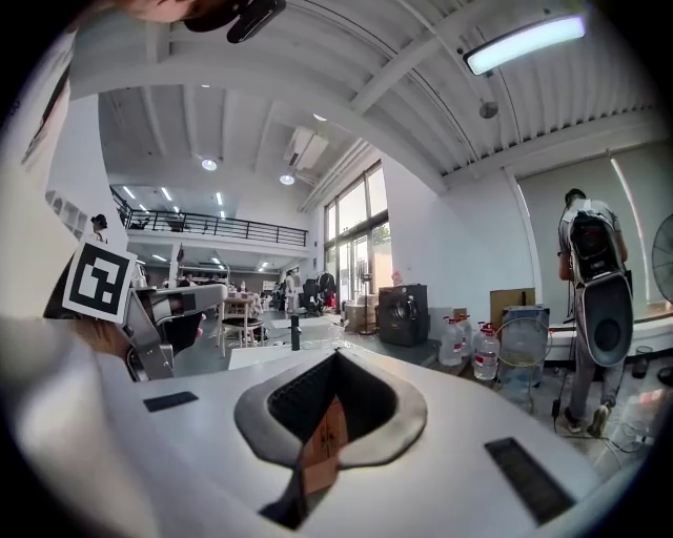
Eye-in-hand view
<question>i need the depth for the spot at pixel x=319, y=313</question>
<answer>Approximately 5.07 metres</answer>
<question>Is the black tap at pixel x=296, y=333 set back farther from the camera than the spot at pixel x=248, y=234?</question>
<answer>No</answer>
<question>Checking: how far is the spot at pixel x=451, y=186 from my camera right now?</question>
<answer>Approximately 2.10 metres</answer>
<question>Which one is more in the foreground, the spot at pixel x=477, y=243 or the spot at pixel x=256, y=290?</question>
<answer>The spot at pixel x=477, y=243</answer>
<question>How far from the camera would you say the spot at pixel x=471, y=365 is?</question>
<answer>Approximately 1.32 metres</answer>
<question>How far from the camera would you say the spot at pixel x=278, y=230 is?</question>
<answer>Approximately 6.60 metres</answer>
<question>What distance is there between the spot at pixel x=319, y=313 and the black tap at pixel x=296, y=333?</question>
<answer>Approximately 4.50 metres</answer>
